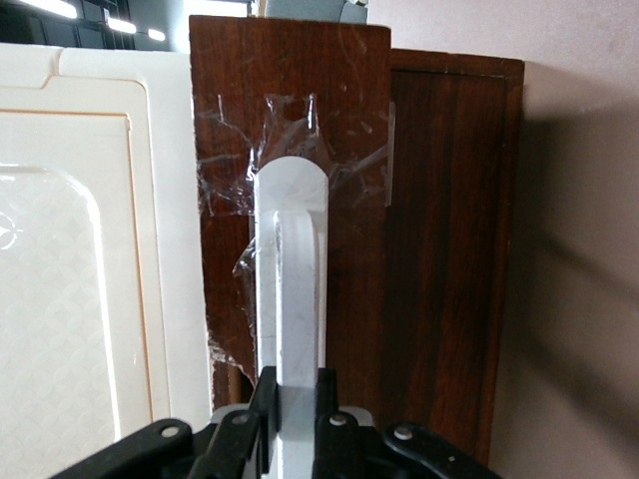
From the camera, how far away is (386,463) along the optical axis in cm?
10.3

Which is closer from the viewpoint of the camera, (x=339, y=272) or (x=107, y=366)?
(x=339, y=272)

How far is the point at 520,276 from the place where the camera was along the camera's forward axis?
10.36 inches

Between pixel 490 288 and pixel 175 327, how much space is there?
8.63 inches

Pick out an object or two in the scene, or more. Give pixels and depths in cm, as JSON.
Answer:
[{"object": "white bar handle", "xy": [292, 279], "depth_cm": 13.4}]

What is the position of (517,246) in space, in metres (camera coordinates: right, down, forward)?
(0.134, 0.001, 0.265)

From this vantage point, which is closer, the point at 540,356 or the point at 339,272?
the point at 339,272

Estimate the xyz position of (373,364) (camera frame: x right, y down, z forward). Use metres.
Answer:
(0.024, 0.056, 0.182)

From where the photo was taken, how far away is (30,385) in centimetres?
24.5

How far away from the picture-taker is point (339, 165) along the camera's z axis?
160mm

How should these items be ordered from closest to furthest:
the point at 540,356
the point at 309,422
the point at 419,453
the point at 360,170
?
the point at 419,453 < the point at 309,422 < the point at 360,170 < the point at 540,356

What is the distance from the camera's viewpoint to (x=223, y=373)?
0.26 m

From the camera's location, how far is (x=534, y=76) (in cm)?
24.2

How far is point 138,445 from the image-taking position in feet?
0.33

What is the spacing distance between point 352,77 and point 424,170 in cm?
11.0

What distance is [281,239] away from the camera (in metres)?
0.14

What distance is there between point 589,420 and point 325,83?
8.89 inches

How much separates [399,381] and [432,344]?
36 millimetres
